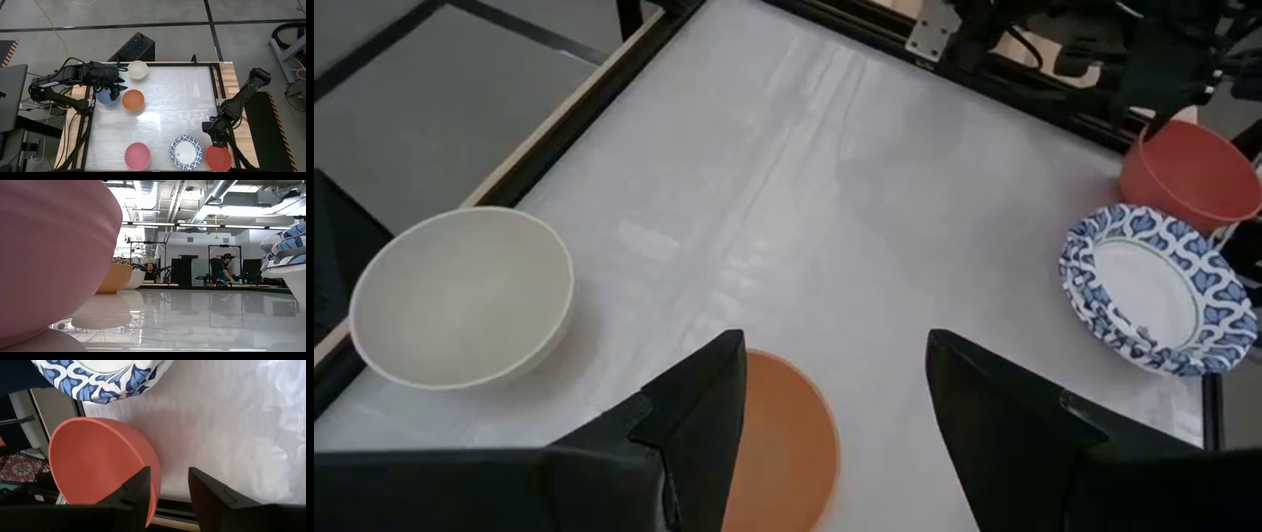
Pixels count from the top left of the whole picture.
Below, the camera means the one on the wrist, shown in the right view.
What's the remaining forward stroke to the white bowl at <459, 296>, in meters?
0.275 meters

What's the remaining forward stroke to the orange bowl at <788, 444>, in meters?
0.220 meters

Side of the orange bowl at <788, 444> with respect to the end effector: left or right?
left

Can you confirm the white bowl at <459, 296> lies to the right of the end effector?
no

